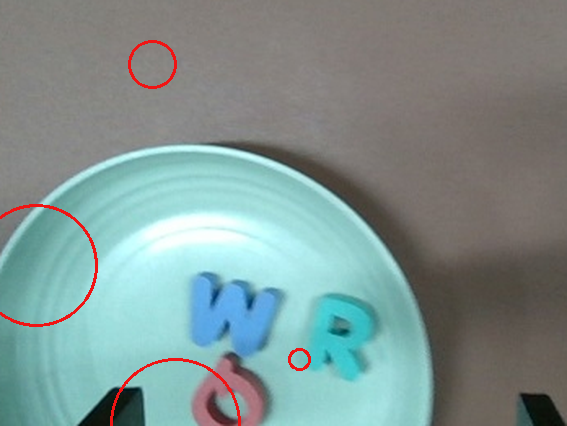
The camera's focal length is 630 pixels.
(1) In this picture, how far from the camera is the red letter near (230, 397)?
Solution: About 29.9 centimetres
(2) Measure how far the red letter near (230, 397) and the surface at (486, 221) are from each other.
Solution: About 14.1 centimetres
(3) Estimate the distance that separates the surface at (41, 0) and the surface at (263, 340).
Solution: About 18.5 centimetres
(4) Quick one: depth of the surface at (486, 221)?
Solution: About 26.8 centimetres
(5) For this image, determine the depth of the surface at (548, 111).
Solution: About 25.6 centimetres
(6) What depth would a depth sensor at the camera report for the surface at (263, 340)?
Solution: About 28.8 centimetres
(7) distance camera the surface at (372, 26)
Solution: About 26.8 centimetres
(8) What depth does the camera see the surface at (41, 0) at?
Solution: About 30.1 centimetres
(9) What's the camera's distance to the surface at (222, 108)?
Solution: About 28.8 centimetres
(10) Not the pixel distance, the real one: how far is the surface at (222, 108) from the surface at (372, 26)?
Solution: About 7.6 centimetres
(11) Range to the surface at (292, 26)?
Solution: About 27.6 centimetres
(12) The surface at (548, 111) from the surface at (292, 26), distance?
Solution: About 11.7 centimetres
